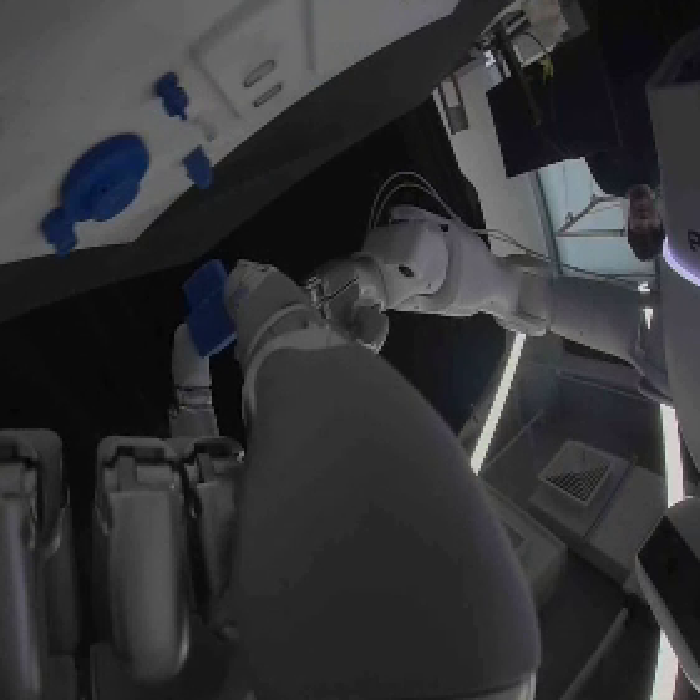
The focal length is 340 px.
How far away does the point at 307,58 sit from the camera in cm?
22.4

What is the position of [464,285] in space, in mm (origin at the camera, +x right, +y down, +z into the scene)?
(166, -76, 479)

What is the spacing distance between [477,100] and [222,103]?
3.52 meters

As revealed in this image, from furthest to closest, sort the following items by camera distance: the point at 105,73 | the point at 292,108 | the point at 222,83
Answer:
the point at 292,108, the point at 222,83, the point at 105,73

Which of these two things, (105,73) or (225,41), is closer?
(105,73)

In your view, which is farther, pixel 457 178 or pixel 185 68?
pixel 457 178

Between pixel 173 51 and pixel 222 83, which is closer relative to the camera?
pixel 173 51

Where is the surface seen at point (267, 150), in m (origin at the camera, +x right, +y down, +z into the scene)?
(-0.093, -0.203, 0.389)

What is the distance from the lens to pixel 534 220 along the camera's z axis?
3.24 m

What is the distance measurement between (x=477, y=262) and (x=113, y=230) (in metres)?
0.47

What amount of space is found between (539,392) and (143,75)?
3.88 m

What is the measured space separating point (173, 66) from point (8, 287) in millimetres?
193

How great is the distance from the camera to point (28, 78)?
7.2cm

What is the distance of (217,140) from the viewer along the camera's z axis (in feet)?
0.86

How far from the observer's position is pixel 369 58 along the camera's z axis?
30.2cm

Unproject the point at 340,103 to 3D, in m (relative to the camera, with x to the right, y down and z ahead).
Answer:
(-0.001, -0.249, 0.390)

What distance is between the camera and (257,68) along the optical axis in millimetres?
187

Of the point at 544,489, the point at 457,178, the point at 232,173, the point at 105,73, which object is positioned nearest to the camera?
the point at 105,73

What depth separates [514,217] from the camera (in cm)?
315.2

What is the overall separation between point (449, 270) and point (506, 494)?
9.455ft

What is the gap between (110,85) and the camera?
0.377ft

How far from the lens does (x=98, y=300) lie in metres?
0.58

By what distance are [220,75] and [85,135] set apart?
8.1 centimetres
